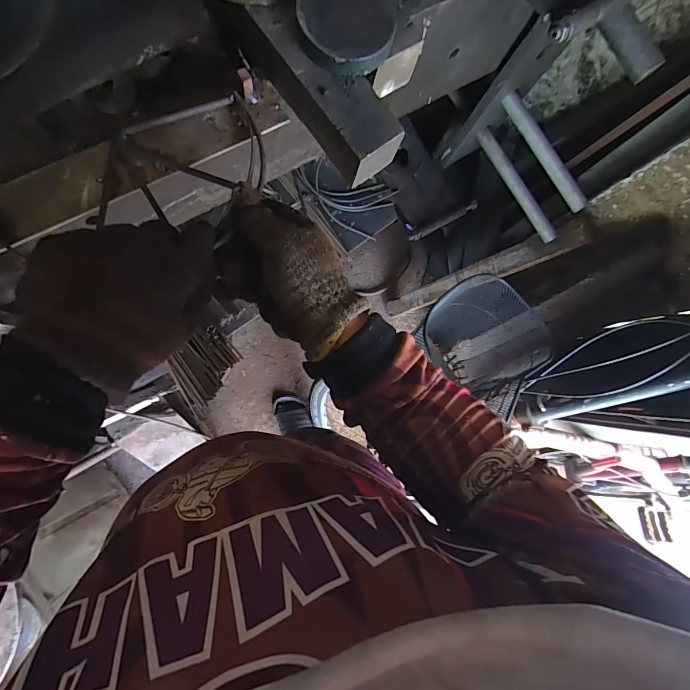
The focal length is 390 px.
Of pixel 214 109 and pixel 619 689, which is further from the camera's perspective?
pixel 214 109

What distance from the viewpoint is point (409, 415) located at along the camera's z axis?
0.31 meters

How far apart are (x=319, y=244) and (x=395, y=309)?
1.01 meters

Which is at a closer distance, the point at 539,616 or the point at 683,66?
the point at 539,616

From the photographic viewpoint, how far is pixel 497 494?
0.949 ft

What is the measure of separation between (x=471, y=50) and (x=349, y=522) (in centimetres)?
59.1

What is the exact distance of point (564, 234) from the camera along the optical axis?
886mm

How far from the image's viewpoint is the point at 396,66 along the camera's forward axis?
355mm

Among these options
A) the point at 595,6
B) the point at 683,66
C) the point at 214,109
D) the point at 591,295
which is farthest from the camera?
the point at 591,295

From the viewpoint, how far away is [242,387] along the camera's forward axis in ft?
4.17

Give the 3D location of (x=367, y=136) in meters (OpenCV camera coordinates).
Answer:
(0.018, -0.173, 0.327)

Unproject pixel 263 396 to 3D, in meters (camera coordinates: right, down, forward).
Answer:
(-0.262, 0.167, 1.274)

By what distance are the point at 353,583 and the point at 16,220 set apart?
1.220ft

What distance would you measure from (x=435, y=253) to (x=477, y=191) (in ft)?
0.80

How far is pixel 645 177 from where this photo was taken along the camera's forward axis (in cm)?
72.1

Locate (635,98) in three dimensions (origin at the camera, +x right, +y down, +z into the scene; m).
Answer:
(0.537, -0.456, 0.729)

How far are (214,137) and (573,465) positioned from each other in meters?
1.25

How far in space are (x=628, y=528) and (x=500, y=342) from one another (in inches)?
22.32

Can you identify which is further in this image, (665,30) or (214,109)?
(665,30)

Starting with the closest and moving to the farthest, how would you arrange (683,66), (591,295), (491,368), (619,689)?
(619,689)
(683,66)
(591,295)
(491,368)

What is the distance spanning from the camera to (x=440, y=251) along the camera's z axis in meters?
1.29

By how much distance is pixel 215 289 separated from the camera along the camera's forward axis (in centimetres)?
32.4

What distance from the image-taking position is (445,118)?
2.979ft
